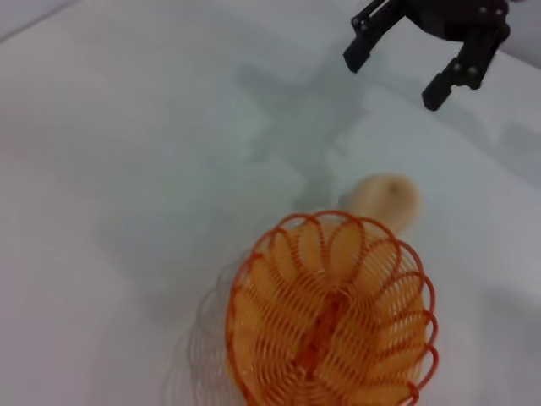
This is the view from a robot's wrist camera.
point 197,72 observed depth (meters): 0.546
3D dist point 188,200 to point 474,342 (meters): 0.254
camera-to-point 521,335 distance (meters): 0.428
